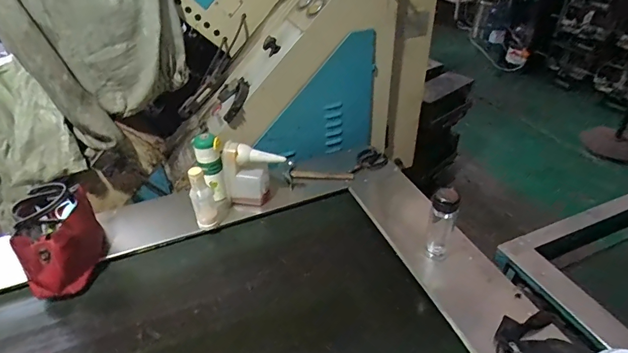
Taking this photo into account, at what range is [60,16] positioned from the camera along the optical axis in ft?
3.88

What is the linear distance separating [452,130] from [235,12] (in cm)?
152.2

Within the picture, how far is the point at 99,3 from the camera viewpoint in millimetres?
1211

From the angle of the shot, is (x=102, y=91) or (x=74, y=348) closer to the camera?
(x=74, y=348)

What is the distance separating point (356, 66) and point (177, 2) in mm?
655

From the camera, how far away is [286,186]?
4.523 feet

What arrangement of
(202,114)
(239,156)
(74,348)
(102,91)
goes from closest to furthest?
(74,348) → (239,156) → (102,91) → (202,114)

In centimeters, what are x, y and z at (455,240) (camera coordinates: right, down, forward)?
(40.1, 18.1, 113.3)

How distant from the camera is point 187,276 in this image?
46.91 inches

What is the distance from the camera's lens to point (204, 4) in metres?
1.40

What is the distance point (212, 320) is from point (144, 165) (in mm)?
801

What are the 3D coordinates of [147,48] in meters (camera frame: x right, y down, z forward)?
(-0.557, -0.430, 1.333)

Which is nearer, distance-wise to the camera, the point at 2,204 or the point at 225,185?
the point at 225,185

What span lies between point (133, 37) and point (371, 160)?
907 mm

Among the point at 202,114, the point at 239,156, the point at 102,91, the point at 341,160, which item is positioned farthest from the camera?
the point at 341,160

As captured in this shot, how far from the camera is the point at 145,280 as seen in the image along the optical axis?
1145mm

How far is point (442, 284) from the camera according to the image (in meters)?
1.03

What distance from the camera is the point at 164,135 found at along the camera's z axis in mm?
1537

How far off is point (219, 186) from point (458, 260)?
29.40 inches

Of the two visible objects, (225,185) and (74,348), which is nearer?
(74,348)

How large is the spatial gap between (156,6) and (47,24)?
31.9cm

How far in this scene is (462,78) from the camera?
223.1 centimetres

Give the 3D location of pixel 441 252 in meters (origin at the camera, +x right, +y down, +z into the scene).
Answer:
(0.352, 0.211, 1.107)
